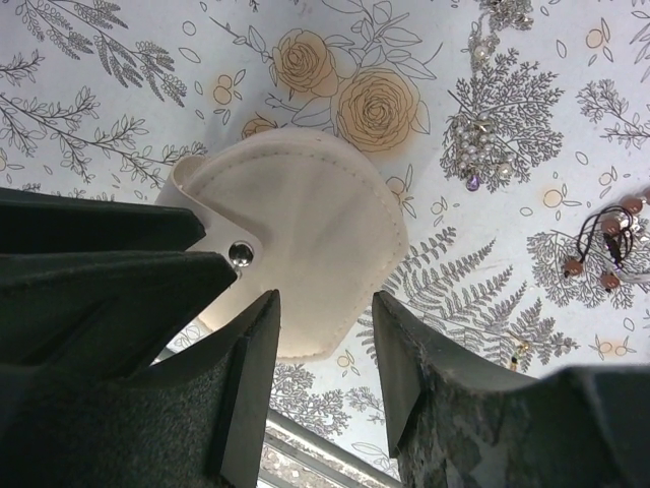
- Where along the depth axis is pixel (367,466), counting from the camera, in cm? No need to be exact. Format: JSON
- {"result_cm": 26}
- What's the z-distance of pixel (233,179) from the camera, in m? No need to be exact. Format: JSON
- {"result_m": 0.15}
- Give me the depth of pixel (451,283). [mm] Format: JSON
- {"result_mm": 217}
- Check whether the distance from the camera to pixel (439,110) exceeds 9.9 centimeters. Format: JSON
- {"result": true}
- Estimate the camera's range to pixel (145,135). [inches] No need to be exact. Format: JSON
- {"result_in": 8}
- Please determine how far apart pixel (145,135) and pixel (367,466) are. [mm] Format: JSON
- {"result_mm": 243}
